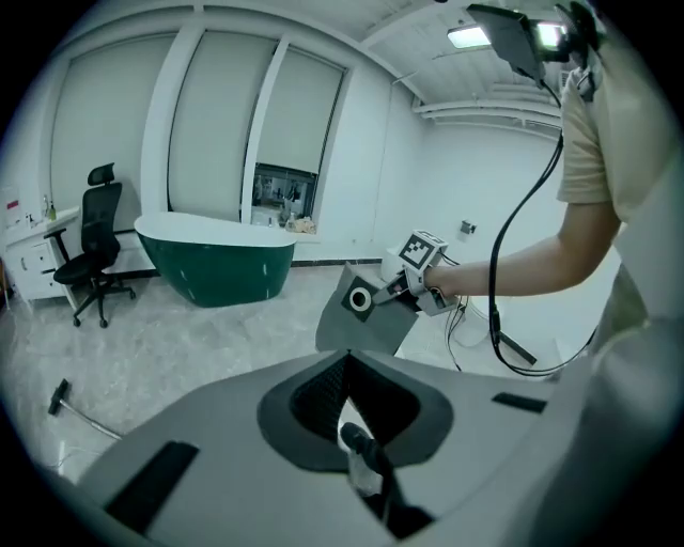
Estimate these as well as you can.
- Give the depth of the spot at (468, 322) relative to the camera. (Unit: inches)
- Close to 48.6 in.
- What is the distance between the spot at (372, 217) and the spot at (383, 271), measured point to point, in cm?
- Looks like 79.9 cm.
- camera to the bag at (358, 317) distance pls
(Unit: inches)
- About 16.4 in.
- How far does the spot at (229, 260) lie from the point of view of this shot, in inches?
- Maybe 36.9 in.
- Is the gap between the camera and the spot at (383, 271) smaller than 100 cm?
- no
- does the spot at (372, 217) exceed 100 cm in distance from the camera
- yes
